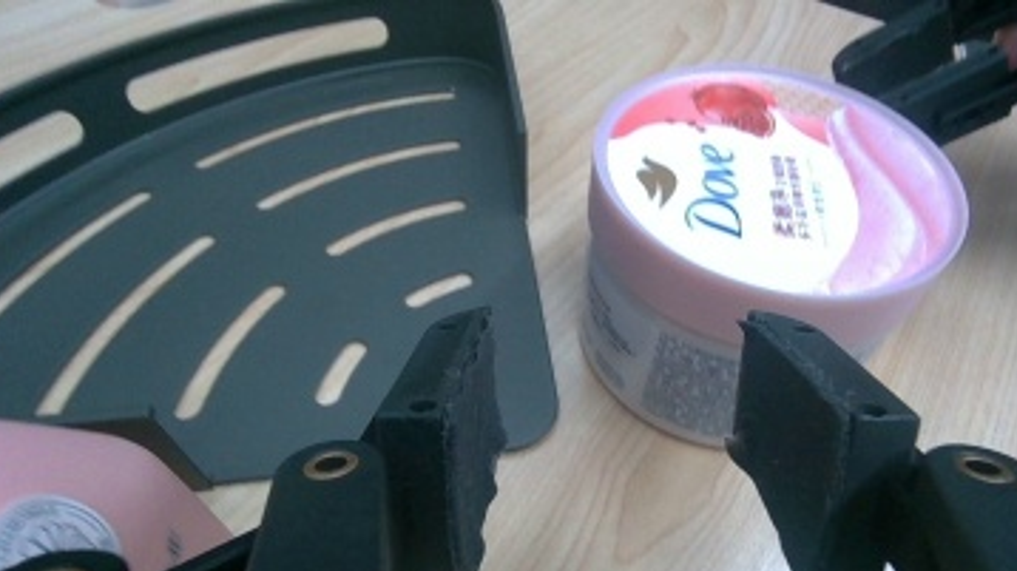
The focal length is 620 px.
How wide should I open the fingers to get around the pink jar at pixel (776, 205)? Roughly 11.3 cm
